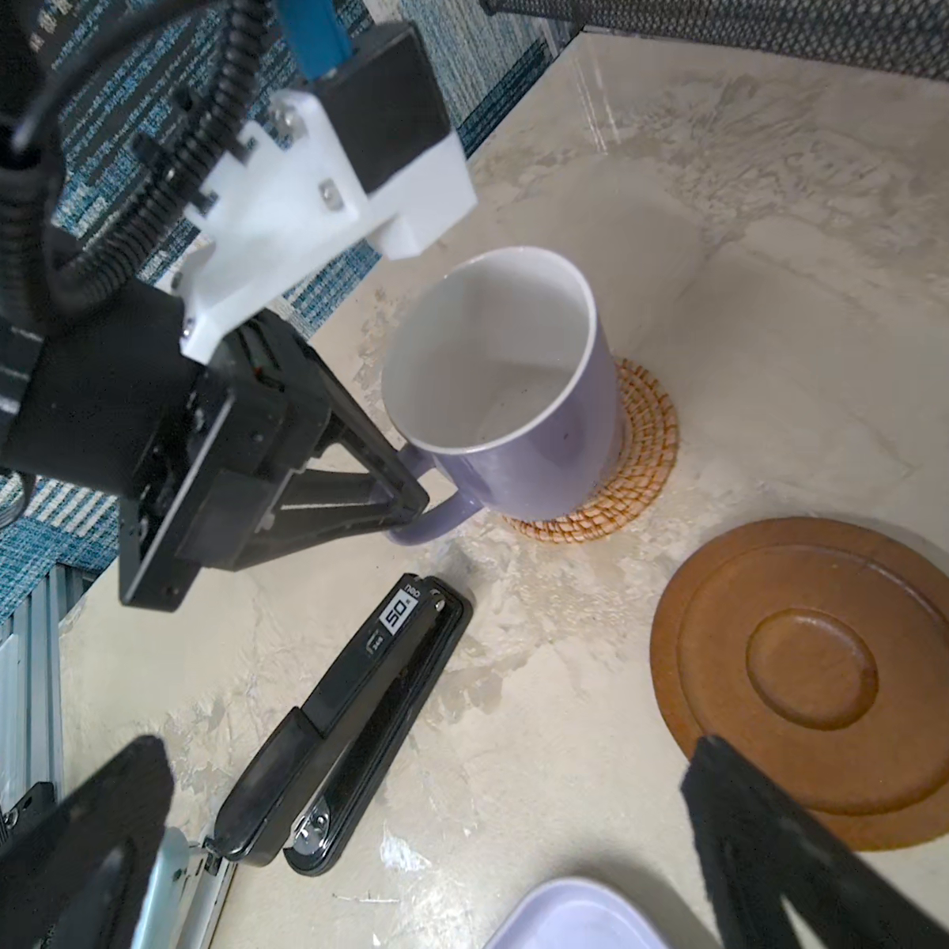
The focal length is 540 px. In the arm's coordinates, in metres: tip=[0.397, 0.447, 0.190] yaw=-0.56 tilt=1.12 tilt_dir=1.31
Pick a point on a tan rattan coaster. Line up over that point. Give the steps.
Tan rattan coaster: pixel (631, 477)
Where the gripper would land: (634, 804)
Error right in the image ≈ 0.028 m
Error up in the image ≈ 0.132 m
Image right, in the arm's axes = (cos(yaw), sin(yaw)) = (cos(-0.56), sin(-0.56)) = (0.847, -0.531)
Image up, in the arm's axes = (-sin(yaw), cos(yaw)) = (0.531, 0.847)
Move = error right × image right + error up × image up = 0.028 × (0.847, -0.531) + 0.132 × (0.531, 0.847) = (0.094, 0.097) m
Goal = tip + move = (0.397, 0.447) + (0.094, 0.097) = (0.491, 0.544) m
Length of the move = √(0.094² + 0.097²) = 0.135 m
Lined up already (within 0.02 m)? 0.135 ≥ 0.02, so no
